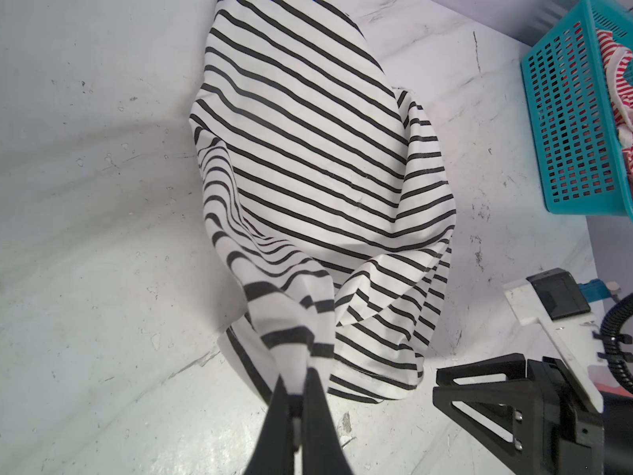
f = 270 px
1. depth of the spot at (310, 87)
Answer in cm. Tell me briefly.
28.7 cm or so.
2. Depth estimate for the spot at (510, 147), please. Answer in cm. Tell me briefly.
Roughly 47.0 cm.
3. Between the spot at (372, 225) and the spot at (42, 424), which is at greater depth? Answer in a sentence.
The spot at (372, 225) is further away.
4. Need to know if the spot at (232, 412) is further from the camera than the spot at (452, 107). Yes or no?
No.
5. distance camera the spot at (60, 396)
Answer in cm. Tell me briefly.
Close to 17.4 cm.
